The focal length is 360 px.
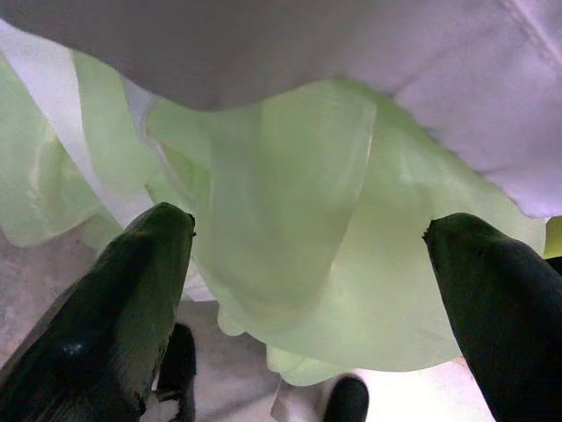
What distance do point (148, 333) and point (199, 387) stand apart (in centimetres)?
63.8

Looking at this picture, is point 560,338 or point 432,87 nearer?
point 560,338

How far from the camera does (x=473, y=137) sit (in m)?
0.09

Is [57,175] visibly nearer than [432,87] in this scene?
No

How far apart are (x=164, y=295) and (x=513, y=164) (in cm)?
9.6

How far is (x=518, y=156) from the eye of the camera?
0.09 m

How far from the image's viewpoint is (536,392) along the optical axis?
0.06 metres

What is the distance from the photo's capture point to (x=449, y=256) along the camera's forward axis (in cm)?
9.0

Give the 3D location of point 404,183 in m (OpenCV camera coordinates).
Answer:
(0.041, -0.008, 0.117)

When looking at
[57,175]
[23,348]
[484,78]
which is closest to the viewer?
[23,348]

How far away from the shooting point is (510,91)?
0.258 ft

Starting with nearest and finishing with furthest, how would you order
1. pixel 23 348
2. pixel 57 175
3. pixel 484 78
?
1. pixel 23 348
2. pixel 484 78
3. pixel 57 175

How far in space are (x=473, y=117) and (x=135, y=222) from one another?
0.09 meters

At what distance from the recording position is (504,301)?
6.8cm

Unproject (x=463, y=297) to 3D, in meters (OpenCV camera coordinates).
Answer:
(0.043, 0.021, 0.084)

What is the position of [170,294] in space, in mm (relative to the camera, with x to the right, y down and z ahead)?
(-27, 21, 86)

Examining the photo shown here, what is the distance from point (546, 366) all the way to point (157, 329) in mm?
74

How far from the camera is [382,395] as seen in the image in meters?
0.62

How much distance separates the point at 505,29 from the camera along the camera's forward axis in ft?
0.23

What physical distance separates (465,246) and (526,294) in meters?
0.02

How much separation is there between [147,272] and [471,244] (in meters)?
0.07

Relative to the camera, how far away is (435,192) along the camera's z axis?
11.4 cm

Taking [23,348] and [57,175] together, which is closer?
[23,348]
